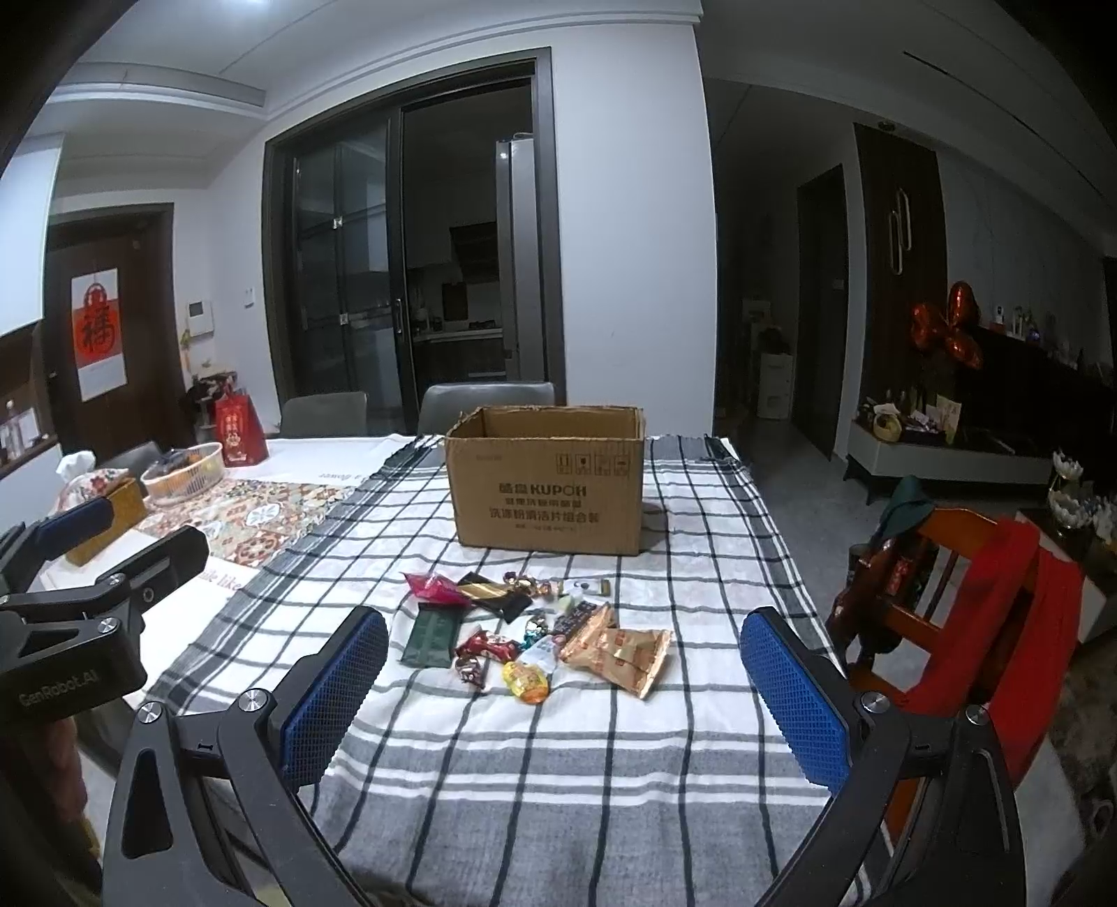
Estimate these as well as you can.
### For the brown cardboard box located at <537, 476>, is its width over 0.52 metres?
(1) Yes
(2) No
(2) No

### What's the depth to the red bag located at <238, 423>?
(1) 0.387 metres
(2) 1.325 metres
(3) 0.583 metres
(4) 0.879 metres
(4) 0.879 metres

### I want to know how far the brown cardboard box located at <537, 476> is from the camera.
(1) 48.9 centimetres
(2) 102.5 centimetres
(1) 48.9 centimetres

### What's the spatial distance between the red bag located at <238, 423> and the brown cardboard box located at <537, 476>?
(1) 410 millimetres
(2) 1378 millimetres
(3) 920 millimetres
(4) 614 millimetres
(3) 920 millimetres

